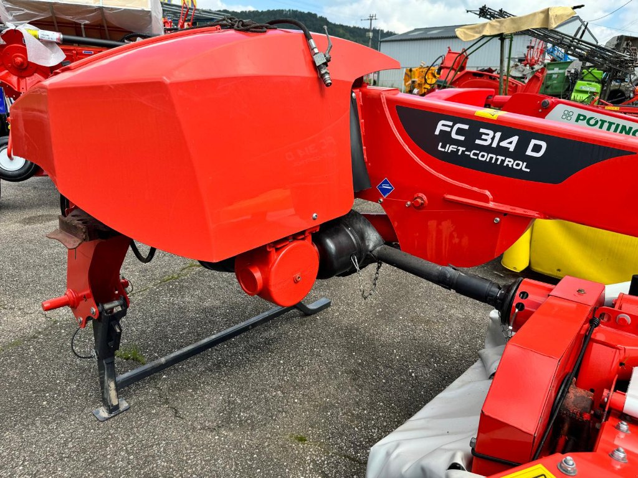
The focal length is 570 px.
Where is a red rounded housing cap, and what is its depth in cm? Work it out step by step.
Position in the image: (279, 271)
Opposite edges: (237, 279), (318, 266)
Apparent size = sqrt((318 - 237)**2 + (279 - 266)**2) = 82 px
Actual size ~ 25.6 cm
Distance from the camera = focal length * actual size / apparent size = 570 * 25.6 / 82 = 178.0 cm
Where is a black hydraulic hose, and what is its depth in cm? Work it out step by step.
Position in the image: (566, 387)
Opposite edges: (533, 459), (597, 318)
Apparent size = sqrt((597 - 533)**2 + (459 - 318)**2) = 155 px
Actual size ~ 40.4 cm
Distance from the camera = focal length * actual size / apparent size = 570 * 40.4 / 155 = 148.6 cm
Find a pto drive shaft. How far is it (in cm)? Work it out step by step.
Position in the image: (445, 276)
Opposite edges: (373, 250), (506, 299)
Apparent size = sqrt((506 - 373)**2 + (299 - 250)**2) = 142 px
Actual size ~ 45.8 cm
Distance from the camera = focal length * actual size / apparent size = 570 * 45.8 / 142 = 183.8 cm
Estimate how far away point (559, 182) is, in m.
1.636
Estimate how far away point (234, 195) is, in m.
1.573
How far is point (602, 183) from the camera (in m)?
1.595
